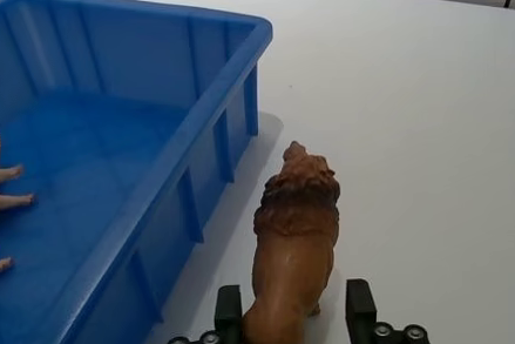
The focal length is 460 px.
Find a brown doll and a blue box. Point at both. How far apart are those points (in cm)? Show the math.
Brown doll: at (297, 216), depth ≈ 17.7 cm
Blue box: at (122, 101), depth ≈ 32.7 cm
Difference across the image ≈ 13.8 cm
Depth difference = 32.7 − 17.7 = 15.0 cm
Total distance = √(difference across the image² + depth difference²) = √(13.8² + 15.0²) = 20.4 cm
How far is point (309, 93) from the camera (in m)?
0.350
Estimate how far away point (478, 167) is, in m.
0.290
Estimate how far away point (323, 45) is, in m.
0.408
